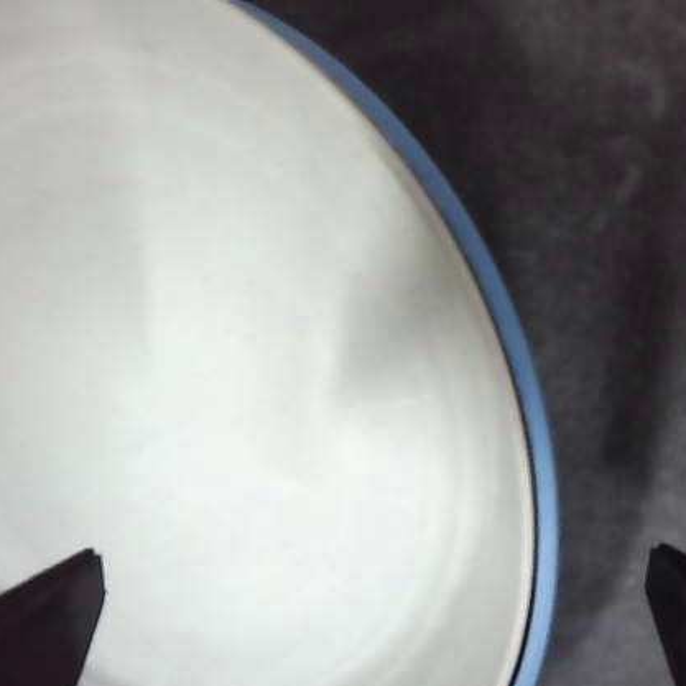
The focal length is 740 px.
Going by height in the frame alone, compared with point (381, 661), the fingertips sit higher.
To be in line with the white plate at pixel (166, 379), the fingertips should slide 5 centimetres to the left.
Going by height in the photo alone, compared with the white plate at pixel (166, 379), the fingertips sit lower.
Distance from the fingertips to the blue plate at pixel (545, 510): 3 centimetres.
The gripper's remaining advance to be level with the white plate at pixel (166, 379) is 7 centimetres.
